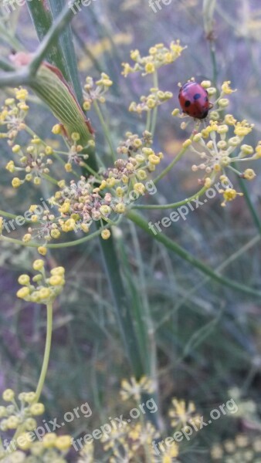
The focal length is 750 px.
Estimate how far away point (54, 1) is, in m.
0.132
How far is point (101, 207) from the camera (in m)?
0.121
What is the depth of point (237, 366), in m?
0.223
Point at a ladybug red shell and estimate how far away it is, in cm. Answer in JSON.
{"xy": [194, 100], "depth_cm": 13.2}
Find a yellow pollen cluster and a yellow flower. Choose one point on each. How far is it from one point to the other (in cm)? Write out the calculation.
Yellow pollen cluster: at (153, 59), depth: about 14.1 cm
Yellow flower: at (135, 387), depth: about 15.6 cm
Difference across the image: about 6.5 cm
Depth difference = 15.6 - 14.1 = 1.5 cm
Straight-line distance = sqrt(difference across the image^2 + depth difference^2) = sqrt(6.5^2 + 1.5^2) = 6.7 cm
